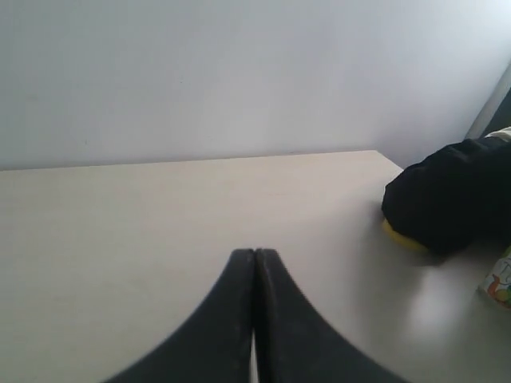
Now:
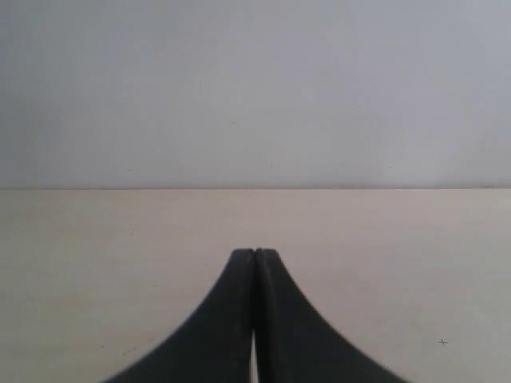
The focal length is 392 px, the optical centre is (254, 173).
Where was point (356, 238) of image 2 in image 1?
[170, 224]
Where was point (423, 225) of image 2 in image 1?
[234, 202]
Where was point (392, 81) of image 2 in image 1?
[212, 61]
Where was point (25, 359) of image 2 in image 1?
out of view
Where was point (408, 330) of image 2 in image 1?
hidden
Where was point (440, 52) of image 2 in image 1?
[257, 36]
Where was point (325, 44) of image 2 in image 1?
[140, 19]
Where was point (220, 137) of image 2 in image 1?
[18, 115]
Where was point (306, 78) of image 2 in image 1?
[121, 54]
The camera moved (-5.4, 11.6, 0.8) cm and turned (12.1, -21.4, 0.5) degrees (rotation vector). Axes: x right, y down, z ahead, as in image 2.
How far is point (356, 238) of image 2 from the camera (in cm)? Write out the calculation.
Same point in image 1: (170, 224)
Lens distortion: small
Without the rotation = (170, 224) rotated by (-12.1, 21.4, -0.5) degrees = (319, 312)
Parallax in y = 312 - 238 = 74 px
Pixels from centre = 312 - 173 = 139 px
Depth = (focal length * move down - pixels from centre * move ahead) / parallax = (392 * 11.6 - 139 * 0.8) / 74 = (4547.2 - 111.2) / 74 = 4436 / 74 = 59.9 cm
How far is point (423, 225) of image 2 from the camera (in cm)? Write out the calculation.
Same point in image 1: (234, 202)
Lens distortion: small
Without the rotation = (234, 202) rotated by (-12.1, 21.4, -0.5) degrees = (389, 292)
Parallax in y = 292 - 225 = 67 px
Pixels from centre = 292 - 173 = 119 px
Depth = (focal length * move down - pixels from centre * move ahead) / parallax = (392 * 11.6 - 119 * 0.8) / 67 = (4547.2 - 95.2) / 67 = 4452 / 67 = 66.4 cm
